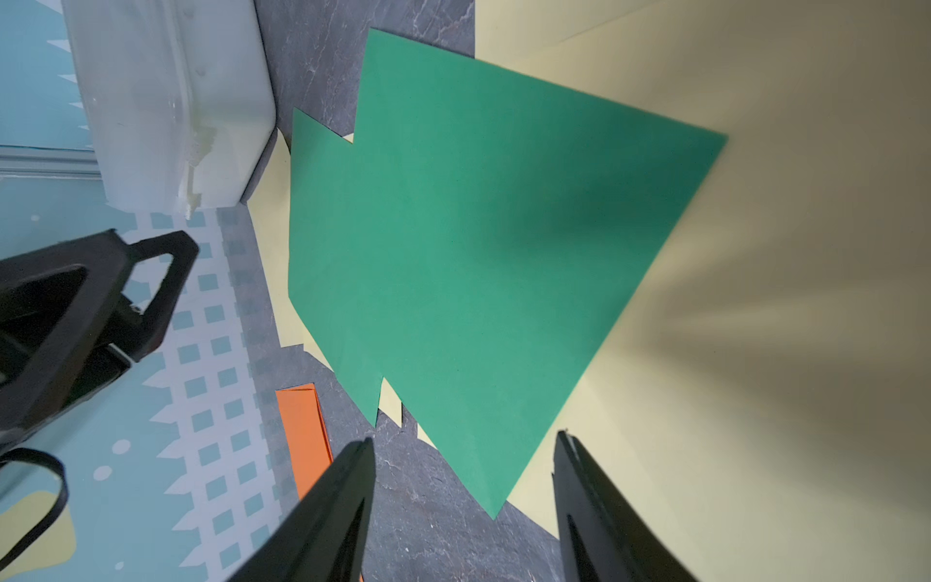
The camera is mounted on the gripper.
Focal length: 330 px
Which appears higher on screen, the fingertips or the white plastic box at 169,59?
The white plastic box at 169,59.
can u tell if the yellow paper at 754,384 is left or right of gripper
Right.
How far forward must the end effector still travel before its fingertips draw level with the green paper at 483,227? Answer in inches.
3.4 in.
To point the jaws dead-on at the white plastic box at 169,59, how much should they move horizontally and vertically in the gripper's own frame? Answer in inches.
Left: 9.3 in, up: 4.7 in.
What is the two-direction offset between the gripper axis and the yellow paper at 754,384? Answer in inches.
Right: 3.2 in, up: 0.9 in.
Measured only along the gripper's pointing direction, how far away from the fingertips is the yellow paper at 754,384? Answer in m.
0.007 m.
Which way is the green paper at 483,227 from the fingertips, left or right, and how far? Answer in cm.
Right: 1.0 cm.
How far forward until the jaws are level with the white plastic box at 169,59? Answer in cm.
24.4 cm.
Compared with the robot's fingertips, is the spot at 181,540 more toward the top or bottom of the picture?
Bottom.
